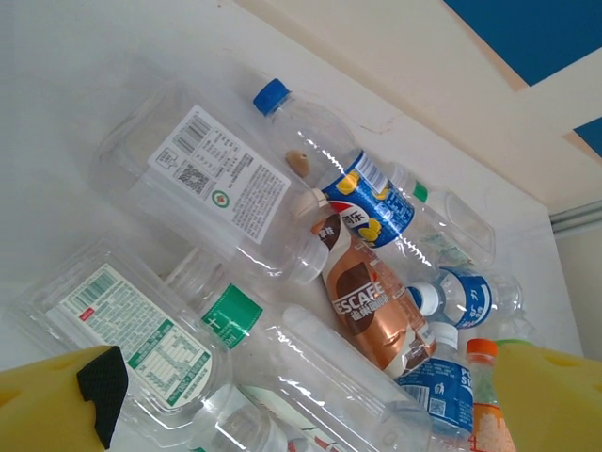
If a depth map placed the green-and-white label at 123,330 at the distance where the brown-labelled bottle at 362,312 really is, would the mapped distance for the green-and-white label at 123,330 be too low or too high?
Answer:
Too high.
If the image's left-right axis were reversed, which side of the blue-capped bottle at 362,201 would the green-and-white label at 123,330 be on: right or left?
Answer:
Right.
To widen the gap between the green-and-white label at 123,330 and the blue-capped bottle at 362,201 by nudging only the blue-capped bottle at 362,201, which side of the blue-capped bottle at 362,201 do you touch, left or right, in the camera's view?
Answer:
Left.
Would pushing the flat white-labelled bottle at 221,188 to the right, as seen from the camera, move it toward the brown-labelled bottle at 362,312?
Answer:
Yes.
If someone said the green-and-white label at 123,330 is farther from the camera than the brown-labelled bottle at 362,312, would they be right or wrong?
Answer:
Wrong.
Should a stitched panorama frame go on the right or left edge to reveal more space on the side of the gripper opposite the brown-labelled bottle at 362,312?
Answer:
Left.
